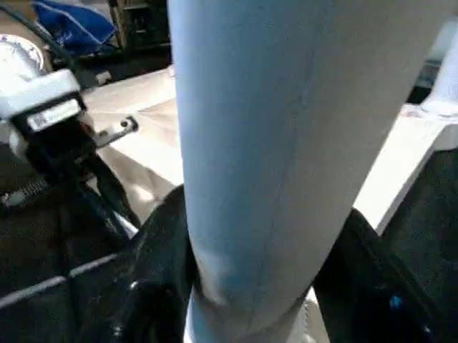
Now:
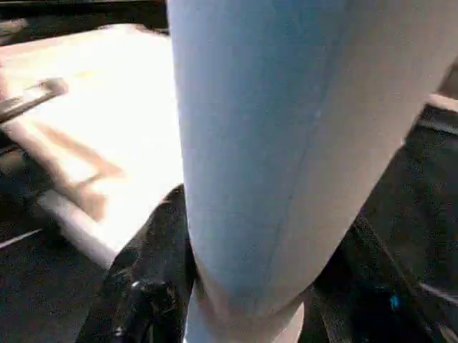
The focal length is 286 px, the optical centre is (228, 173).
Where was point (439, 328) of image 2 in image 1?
on the gripper
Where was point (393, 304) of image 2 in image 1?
on the gripper
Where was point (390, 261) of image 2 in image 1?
on the gripper
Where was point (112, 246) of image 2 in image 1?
hidden
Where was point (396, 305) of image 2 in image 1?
on the gripper
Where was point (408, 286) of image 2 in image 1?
on the gripper
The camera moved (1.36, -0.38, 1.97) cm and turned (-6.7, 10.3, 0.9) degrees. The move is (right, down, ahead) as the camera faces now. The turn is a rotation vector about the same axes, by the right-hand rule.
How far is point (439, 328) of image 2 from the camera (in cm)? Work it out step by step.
Match in image 1: it moves with the camera, so can't triangulate
Depth by eye ≈ 5.5 cm
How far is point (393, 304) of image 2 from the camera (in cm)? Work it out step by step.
Match in image 1: it moves with the camera, so can't triangulate
Depth by eye ≈ 6.0 cm
